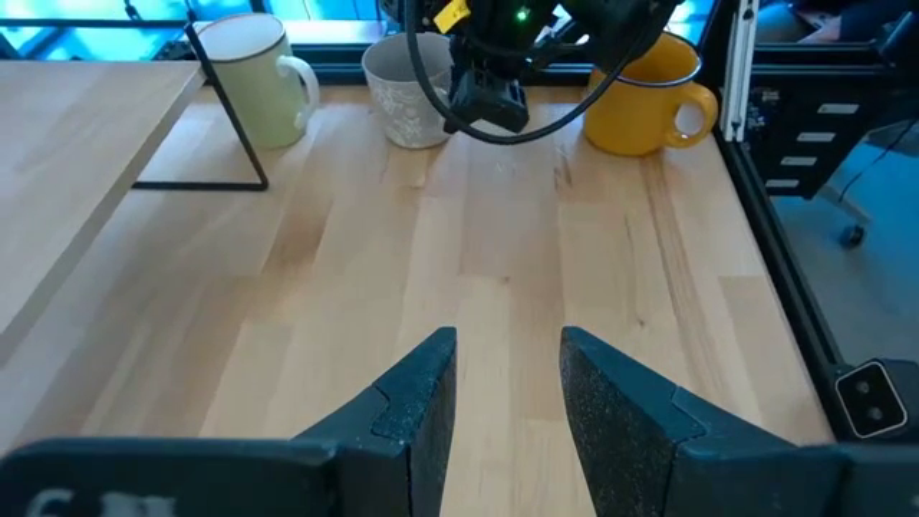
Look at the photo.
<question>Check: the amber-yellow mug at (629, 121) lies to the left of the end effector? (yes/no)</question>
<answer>no</answer>
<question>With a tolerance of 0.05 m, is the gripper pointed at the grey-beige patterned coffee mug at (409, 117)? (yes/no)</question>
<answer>no</answer>
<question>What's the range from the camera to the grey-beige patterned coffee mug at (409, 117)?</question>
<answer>~0.510 m</answer>
